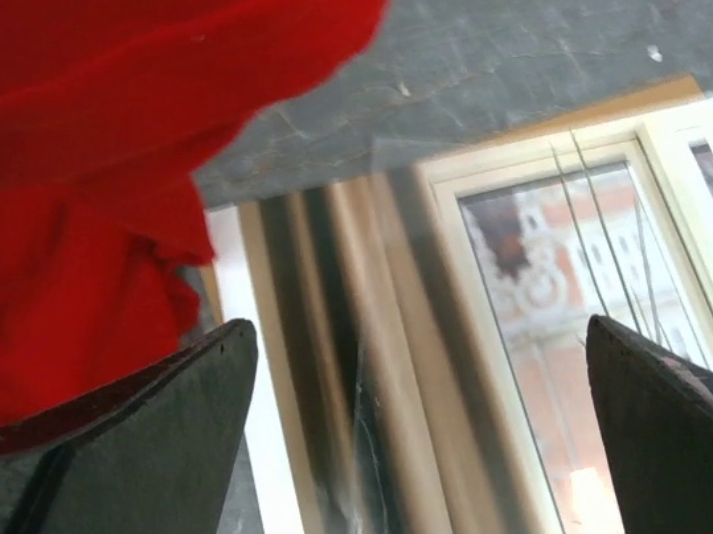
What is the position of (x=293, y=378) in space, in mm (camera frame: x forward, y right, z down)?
(281, -29, 54)

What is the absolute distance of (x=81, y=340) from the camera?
0.794 ft

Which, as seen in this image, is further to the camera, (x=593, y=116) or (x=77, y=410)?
(x=593, y=116)

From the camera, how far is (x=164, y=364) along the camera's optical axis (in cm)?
11.5

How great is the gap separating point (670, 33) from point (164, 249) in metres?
0.319

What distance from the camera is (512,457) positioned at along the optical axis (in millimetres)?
265

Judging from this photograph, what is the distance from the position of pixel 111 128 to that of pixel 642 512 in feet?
0.391

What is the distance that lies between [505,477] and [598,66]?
242 mm

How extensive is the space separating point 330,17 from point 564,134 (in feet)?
0.797

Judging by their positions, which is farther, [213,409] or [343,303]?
[343,303]

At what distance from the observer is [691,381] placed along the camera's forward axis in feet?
0.300

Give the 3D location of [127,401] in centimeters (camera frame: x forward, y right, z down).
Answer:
(9.5, -3.5, 2.1)

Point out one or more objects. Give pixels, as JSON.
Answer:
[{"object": "red cloth", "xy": [28, 138]}]

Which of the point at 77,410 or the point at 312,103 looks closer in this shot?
the point at 77,410

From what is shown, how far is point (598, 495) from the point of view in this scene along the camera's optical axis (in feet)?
0.846

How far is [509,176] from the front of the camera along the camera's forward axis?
30.4 centimetres

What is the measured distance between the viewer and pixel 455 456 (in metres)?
0.267

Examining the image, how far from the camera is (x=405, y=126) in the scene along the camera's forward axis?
0.320 meters
